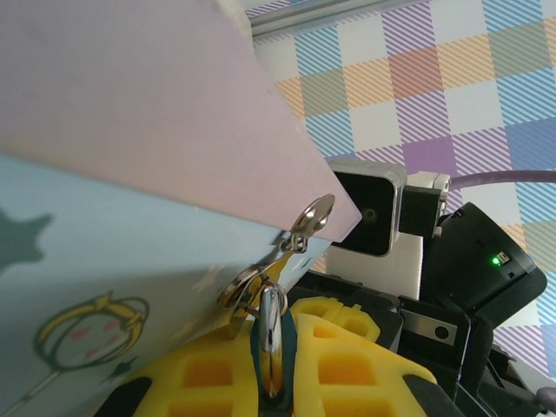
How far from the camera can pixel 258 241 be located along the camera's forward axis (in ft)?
0.238

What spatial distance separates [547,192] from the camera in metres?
0.586

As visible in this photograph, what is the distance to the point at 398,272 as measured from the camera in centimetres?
17.7

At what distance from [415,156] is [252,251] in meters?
0.643

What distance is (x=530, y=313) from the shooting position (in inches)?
23.07

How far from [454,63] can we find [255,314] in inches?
28.27

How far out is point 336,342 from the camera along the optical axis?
7.5 centimetres

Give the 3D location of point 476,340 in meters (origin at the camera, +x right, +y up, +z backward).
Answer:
(0.135, -0.087, -0.224)

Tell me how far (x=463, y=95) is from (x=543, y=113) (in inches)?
5.26

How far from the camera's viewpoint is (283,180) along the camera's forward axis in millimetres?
66

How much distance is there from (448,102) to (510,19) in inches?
7.03

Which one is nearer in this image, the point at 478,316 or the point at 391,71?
the point at 478,316

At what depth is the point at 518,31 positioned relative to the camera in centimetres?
60.9

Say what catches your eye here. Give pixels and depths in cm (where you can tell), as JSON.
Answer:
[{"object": "padlock", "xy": [258, 360], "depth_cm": 7.1}, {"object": "metal ring", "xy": [246, 286]}, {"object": "thin metal shackle", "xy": [273, 334], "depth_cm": 6.9}, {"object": "cartoon-printed tin box", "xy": [105, 261], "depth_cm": 4.3}]

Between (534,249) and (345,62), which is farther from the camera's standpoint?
(345,62)

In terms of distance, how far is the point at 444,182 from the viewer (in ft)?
0.565

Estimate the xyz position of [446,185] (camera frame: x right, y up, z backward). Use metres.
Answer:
(0.089, 0.012, -0.173)

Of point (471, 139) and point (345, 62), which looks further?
point (345, 62)
